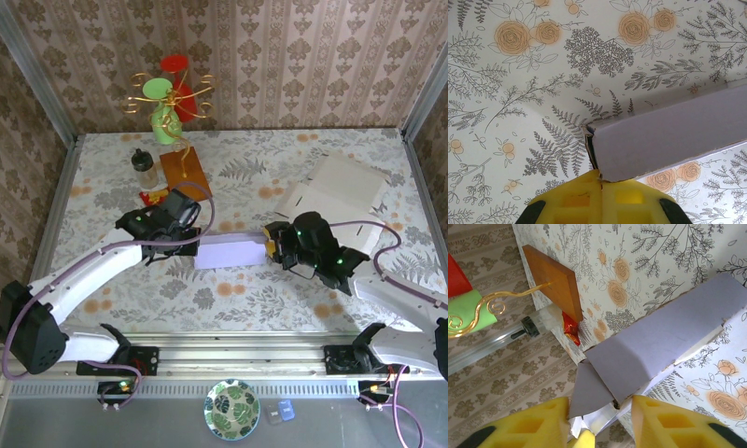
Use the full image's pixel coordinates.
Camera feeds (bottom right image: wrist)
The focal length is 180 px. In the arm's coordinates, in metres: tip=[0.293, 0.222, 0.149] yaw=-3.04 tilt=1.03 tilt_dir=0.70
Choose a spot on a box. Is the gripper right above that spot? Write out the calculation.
Box: pixel (667, 340)
Going straight down, the gripper lands at: (739, 296)
Offset right in the image ~ -0.003 m
Offset up in the image ~ 0.012 m (measured in the arm's xy plane; from this camera angle, the point appears below the landing spot)
Image right, in the arm's axes = (cos(yaw), sin(yaw)) = (cos(-3.04), sin(-3.04)) = (-0.995, -0.101)
Image up, in the arm's axes = (-sin(yaw), cos(yaw)) = (0.101, -0.995)
Move = offset right * image right + offset up * image up = -0.003 * (-0.995, -0.101) + 0.012 * (0.101, -0.995) = (0.004, -0.012) m
Target = tip + move = (0.293, 0.222) + (0.004, -0.012) = (0.297, 0.210) m
Length of the move = sqrt(0.004**2 + (-0.012)**2) = 0.013 m
Lined up (within 0.02 m)? 0.013 < 0.02, so yes
